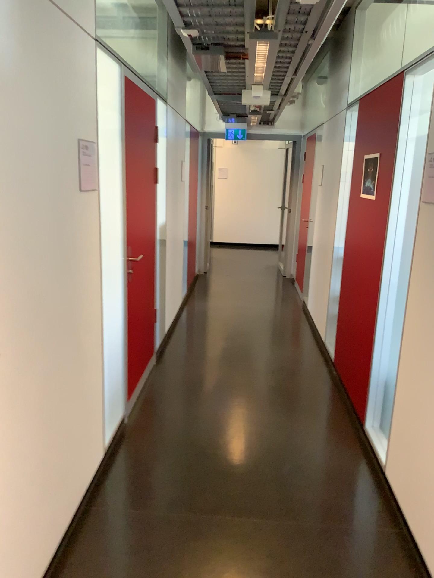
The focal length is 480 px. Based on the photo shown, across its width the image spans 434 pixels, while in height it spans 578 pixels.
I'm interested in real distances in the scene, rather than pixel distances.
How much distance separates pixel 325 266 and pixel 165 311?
65.0 inches

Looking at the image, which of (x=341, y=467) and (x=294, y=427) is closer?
(x=341, y=467)

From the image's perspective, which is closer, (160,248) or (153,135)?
(153,135)

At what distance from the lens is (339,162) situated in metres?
4.33

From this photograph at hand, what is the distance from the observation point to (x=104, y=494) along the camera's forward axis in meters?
2.40

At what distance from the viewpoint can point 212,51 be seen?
296 centimetres

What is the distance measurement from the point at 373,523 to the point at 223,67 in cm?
287

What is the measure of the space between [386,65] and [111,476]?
354cm

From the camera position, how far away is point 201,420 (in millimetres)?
3172

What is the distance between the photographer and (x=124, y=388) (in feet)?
9.60

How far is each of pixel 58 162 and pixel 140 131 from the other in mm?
1548

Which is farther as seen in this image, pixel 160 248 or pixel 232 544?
pixel 160 248

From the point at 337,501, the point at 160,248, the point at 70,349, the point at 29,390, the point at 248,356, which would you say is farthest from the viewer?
the point at 248,356

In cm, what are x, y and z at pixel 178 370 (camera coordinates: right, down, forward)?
(-31, 73, 398)

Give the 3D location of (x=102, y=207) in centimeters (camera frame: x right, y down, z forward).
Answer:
(-59, -39, 250)

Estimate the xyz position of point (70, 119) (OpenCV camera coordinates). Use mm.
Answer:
(-569, -636, 1876)

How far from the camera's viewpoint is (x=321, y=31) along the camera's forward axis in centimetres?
263

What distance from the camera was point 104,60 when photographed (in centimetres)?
232

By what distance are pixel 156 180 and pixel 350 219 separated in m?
1.50

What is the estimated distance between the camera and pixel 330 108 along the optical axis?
4.77 meters

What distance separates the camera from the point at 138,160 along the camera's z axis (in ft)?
10.4

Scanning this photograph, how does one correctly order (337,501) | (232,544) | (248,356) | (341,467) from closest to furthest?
(232,544) → (337,501) → (341,467) → (248,356)

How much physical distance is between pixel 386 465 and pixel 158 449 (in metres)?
1.26
